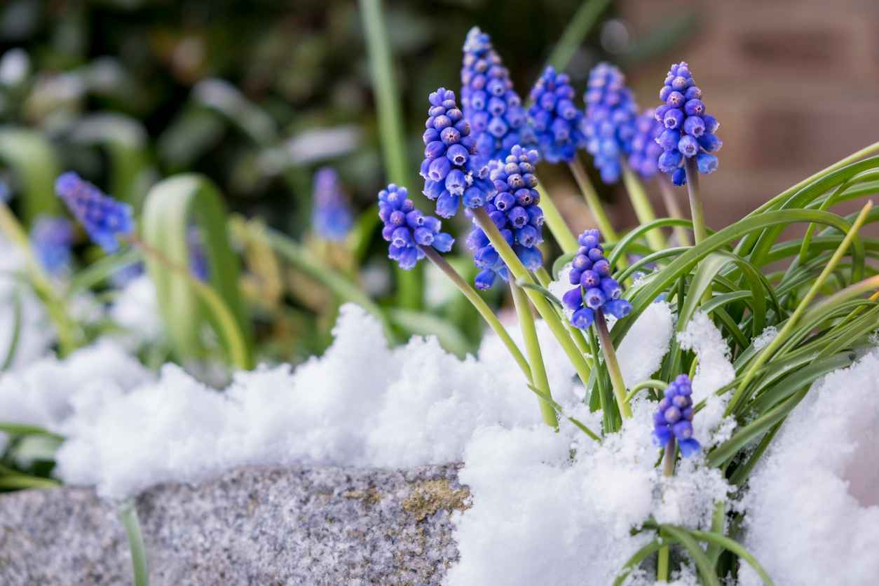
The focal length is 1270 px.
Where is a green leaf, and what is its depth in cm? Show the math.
Location: (177, 275)
Opposite edges: (170, 179), (237, 366)
Span in the image = sqrt((237 - 170)**2 + (366 - 179)**2) = 199 px
Real span ~ 9.4 cm
Distance from the camera = focal length * real span / span in the image = 1270 * 9.4 / 199 = 60.0 cm
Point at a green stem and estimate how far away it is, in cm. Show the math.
Location: (798, 310)
Opposite edges: (724, 413), (872, 203)
Span in the image = sqrt((872 - 724)**2 + (413 - 203)**2) = 257 px
Real span ~ 7.0 cm
Distance from the camera = focal length * real span / span in the image = 1270 * 7.0 / 257 = 34.6 cm
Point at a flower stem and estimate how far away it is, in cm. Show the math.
Location: (533, 294)
Opposite edges: (477, 209), (587, 385)
Span in the image = sqrt((587 - 477)**2 + (385 - 209)**2) = 208 px
Real span ~ 6.2 cm
Distance from the camera = focal length * real span / span in the image = 1270 * 6.2 / 208 = 37.9 cm
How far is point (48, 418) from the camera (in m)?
0.530
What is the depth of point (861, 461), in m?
0.356
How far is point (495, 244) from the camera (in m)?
0.362
